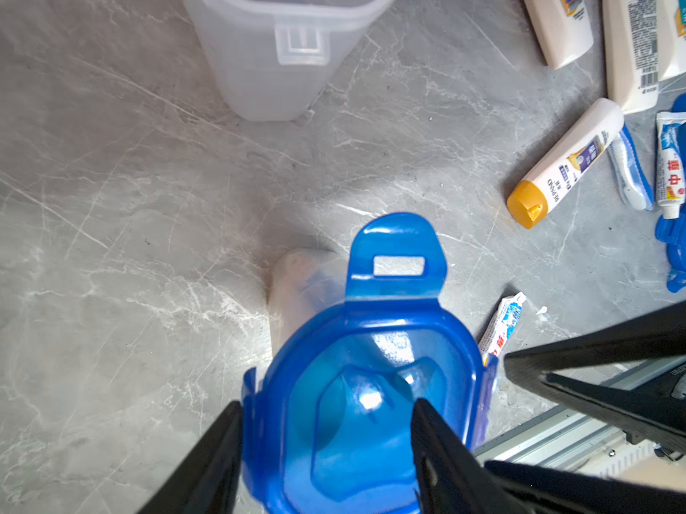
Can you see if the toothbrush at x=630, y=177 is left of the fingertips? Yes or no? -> No.
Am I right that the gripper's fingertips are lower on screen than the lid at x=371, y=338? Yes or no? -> Yes.
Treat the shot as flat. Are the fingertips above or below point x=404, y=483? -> Above.
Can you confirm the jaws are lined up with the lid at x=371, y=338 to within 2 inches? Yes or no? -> Yes.
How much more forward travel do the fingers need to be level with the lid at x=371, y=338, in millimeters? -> Around 7 millimeters.
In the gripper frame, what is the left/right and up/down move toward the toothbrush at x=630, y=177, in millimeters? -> Right 304 millimeters; up 20 millimeters.
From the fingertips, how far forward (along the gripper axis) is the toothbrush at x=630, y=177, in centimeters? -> Around 22.8 centimeters.
